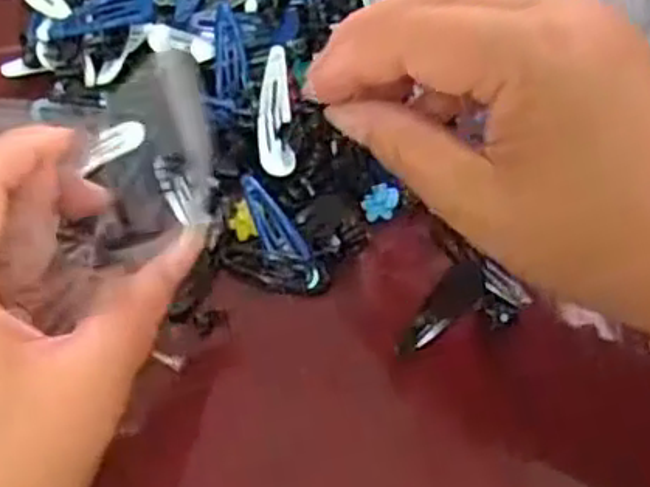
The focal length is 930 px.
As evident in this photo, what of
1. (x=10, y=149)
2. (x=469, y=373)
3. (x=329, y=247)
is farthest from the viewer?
(x=469, y=373)

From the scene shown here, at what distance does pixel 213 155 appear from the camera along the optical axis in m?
0.347

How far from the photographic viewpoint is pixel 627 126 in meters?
0.236

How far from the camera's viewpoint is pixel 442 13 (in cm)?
24.8

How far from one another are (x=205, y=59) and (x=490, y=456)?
21.0 centimetres

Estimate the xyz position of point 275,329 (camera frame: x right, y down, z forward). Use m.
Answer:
(-0.022, 0.038, 0.410)

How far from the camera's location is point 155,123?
348mm

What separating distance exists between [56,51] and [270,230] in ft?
0.365

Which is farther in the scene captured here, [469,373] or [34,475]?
[469,373]

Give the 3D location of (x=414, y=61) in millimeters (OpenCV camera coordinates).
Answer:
(24, -49, 251)

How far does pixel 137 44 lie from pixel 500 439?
226 mm

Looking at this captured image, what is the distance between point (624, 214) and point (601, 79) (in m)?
0.034

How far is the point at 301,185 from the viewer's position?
34.7cm

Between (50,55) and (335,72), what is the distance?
14.4cm

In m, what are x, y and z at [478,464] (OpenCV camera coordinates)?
(0.067, 0.097, 0.412)

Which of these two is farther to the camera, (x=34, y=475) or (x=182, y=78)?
(x=182, y=78)

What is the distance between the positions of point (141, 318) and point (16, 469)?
2.12 inches

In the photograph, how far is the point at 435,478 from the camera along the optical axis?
1.366 feet

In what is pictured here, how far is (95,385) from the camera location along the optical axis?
25.7 cm

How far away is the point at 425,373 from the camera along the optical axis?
0.411m

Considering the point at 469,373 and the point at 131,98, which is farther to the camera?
the point at 469,373

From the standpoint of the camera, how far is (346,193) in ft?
1.149

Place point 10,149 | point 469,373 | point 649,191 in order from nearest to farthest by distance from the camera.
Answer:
point 649,191
point 10,149
point 469,373
